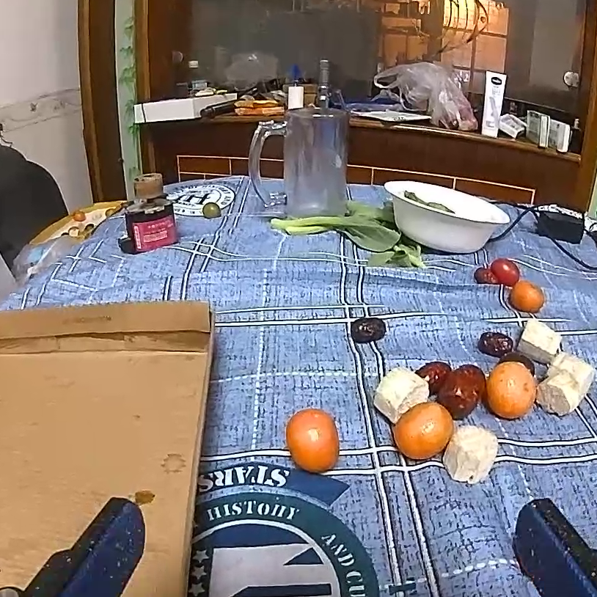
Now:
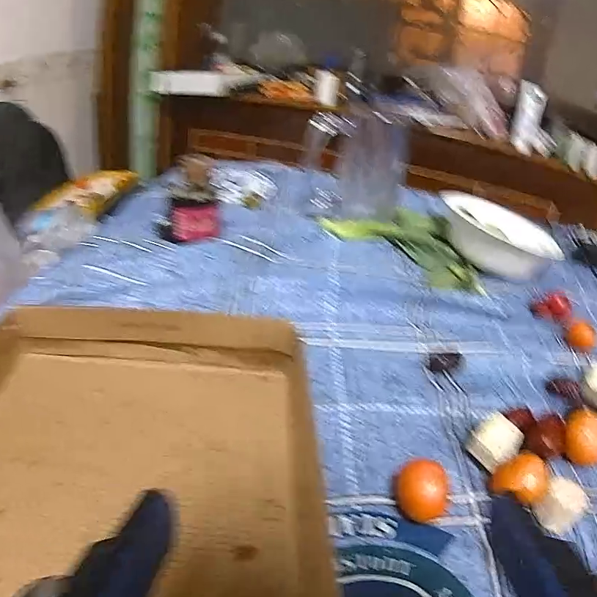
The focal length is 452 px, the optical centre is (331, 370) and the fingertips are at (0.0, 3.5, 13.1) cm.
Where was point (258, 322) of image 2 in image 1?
[176, 305]
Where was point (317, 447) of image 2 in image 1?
[225, 410]
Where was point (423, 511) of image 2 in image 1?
[310, 459]
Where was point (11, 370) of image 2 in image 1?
out of view
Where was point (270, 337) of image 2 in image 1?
[187, 318]
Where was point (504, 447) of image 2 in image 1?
[403, 396]
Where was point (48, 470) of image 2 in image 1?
out of view
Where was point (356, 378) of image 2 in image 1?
[276, 351]
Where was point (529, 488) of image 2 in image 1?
[426, 435]
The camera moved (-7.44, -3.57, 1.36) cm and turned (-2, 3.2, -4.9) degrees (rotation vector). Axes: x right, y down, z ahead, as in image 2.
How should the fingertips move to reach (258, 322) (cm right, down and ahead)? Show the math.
Match in image 1: (176, 305)
Lens distortion: small
Without the rotation = (176, 305) rotated by (2, -3.2, 4.9) degrees = (153, 273)
Disparity in x = 153 - 258 = -105 px
Pixels from centre = 153 - 331 = -178 px
Depth = (focal length * move right - pixels from centre * move ahead) / disparity = (452 * (-7.44) - (-178) * 1.36) / (-105) = (-3362.88 - (-242.08)) / (-105) = -3120.8 / (-105) = 29.7 cm
Right of the camera = (x - centre x) * depth / focal length = (258 - 331) * 29.7 / 452 = -4.8 cm
Down from the camera = (y - centre y) * depth / focal length = (322 - 370) * 29.7 / 452 = -3.2 cm
From the fingertips = (right, down, depth) - fingertips = (-4.8, -3.2, 29.7) - (0.0, 3.5, 13.1) = (-4.8, -6.7, 16.6) cm
Is that point where the fingertips would close? no
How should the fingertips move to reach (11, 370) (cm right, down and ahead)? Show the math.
Match in image 1: out of view, so can't triangulate
Depth by eye ~ 24.6 cm
Right of the camera ~ -21.3 cm
Down from the camera ~ -0.1 cm
From the fingertips = (right, down, depth) - fingertips = (-21.3, -0.1, 24.6) - (0.0, 3.5, 13.1) = (-21.3, -3.6, 11.5) cm
Is that point where the fingertips would close? no
